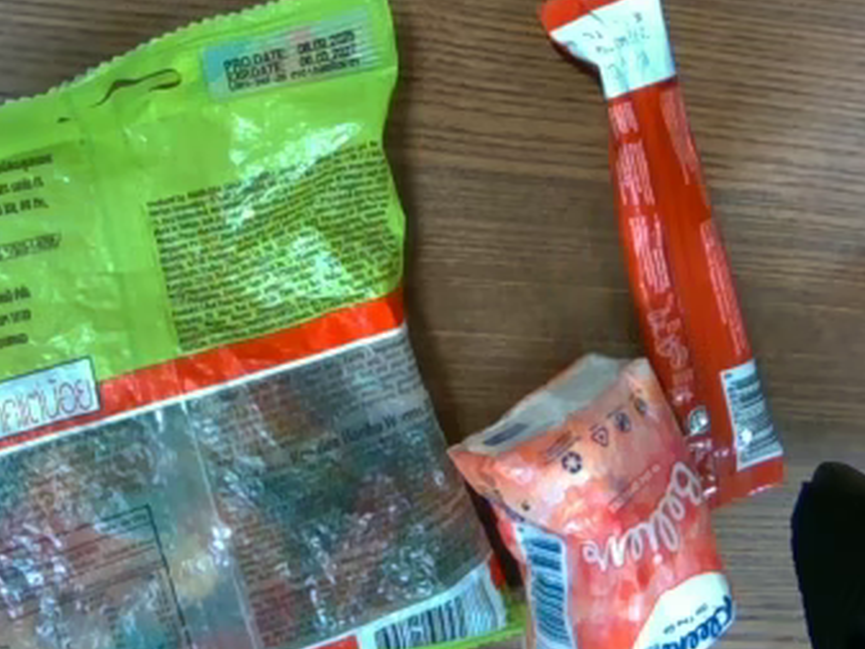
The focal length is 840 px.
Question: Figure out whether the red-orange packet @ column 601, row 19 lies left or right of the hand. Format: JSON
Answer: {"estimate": "right"}

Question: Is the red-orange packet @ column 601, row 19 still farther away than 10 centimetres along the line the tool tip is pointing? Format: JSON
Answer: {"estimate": true}

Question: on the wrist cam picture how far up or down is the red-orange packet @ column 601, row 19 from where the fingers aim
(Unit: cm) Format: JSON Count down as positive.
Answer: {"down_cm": -2}

